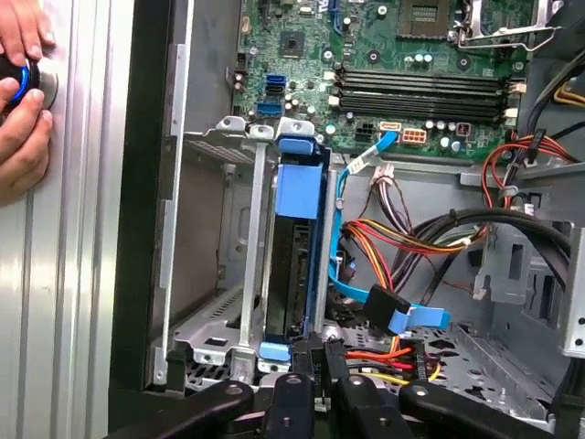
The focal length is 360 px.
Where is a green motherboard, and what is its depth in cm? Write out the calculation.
Position in the image: (344, 54)
Edges: (237, 66), (509, 82)
Size in the image = √((509 - 237)² + (82 - 66)²) = 272 px
True size ≈ 22.9 cm
Distance from the camera = focal length × true size / size in the image = 360 × 22.9 / 272 = 30.3 cm
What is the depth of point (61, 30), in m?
0.364
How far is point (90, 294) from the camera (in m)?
0.375
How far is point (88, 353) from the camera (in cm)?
37.8
